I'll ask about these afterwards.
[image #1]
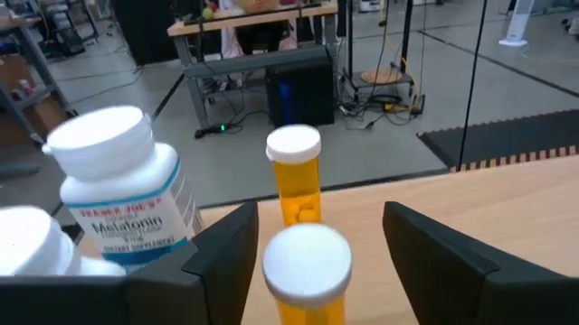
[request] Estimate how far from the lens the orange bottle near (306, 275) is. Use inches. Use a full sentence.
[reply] In this image, the depth of the orange bottle near (306, 275) is roughly 3.1 in.
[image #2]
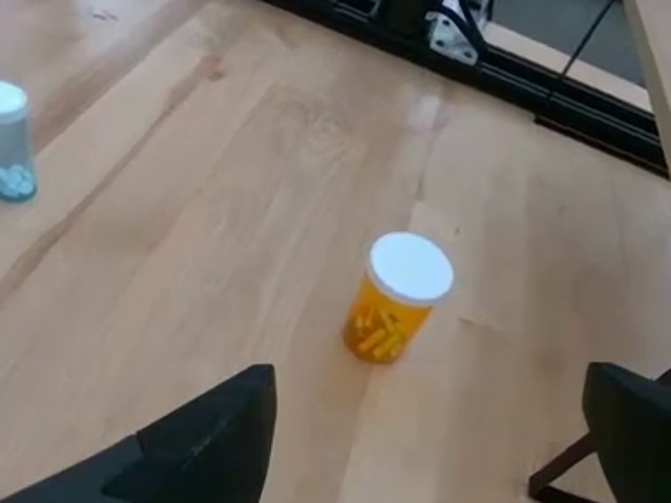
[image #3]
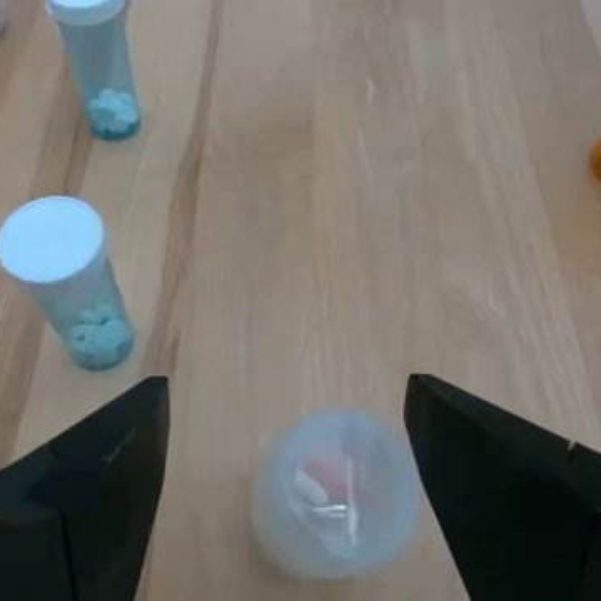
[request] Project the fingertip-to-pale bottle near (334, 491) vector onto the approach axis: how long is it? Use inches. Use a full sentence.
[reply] Along the tool axis, the pale bottle near (334, 491) sits beyond the tool tip by 1.4 in.
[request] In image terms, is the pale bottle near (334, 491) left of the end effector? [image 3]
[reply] Nope
